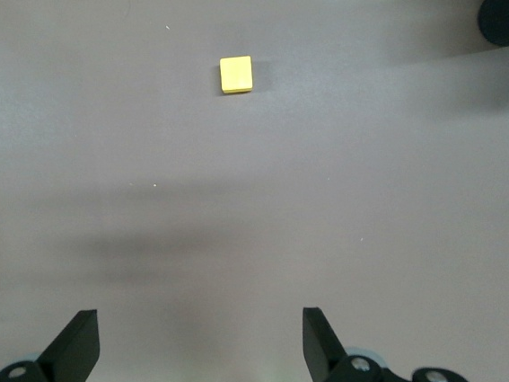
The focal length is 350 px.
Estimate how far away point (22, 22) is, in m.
0.604
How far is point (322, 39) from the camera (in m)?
0.579
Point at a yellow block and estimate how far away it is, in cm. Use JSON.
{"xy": [236, 67], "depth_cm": 55.4}
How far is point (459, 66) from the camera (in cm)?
57.2
